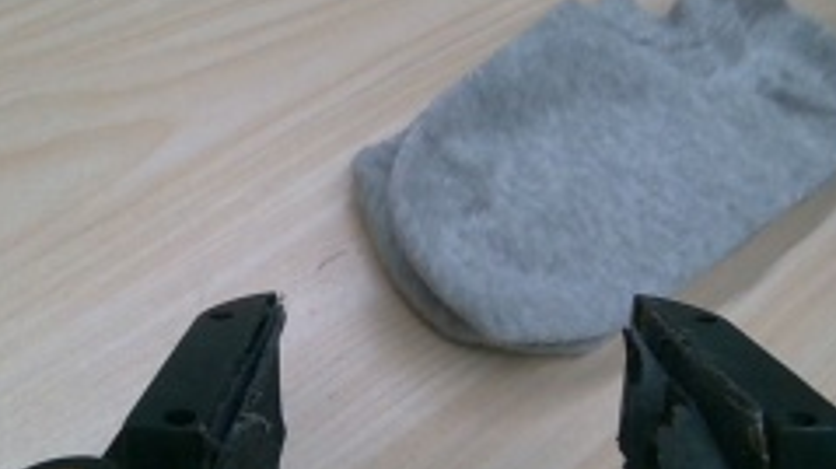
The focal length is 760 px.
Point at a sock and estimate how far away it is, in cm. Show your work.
Position in the image: (620, 187)
Endpoints: (524, 36), (698, 273)
Apparent size = √((698 − 524)² + (273 − 36)²) = 294 px
Actual size ≈ 7.5 cm
Depth = focal length × actual size ÷ apparent size = 760 × 7.5 ÷ 294 = 19.4 cm
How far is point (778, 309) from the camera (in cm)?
19.2
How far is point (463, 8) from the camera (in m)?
0.240
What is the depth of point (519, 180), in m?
0.187
